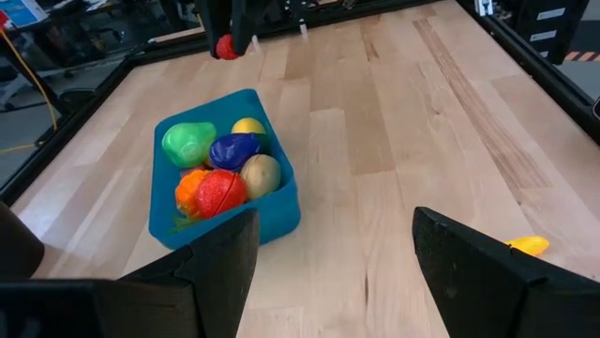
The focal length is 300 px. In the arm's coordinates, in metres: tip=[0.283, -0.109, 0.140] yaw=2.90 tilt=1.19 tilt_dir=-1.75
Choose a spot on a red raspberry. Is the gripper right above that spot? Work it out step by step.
Red raspberry: pixel (226, 53)
Where the gripper would land: below the picture
Gap right in the picture ≈ -0.084 m
Gap up in the picture ≈ 0.218 m
Picture right, in the arm's axes = (cos(yaw), sin(yaw)) = (cos(2.90), sin(2.90)) = (-0.971, 0.239)
Picture up, in the arm's axes = (-sin(yaw), cos(yaw)) = (-0.239, -0.971)
Move = gap right × picture right + gap up × picture up = -0.084 × (-0.971, 0.239) + 0.218 × (-0.239, -0.971) = (0.029, -0.232) m
New position = tip + move = (0.283, -0.109) + (0.029, -0.232) = (0.312, -0.341) m
Length of the move = √(0.029² + (-0.232)²) = 0.234 m
Lined up (within 0.02 m)? 0.234 ≥ 0.02, so no
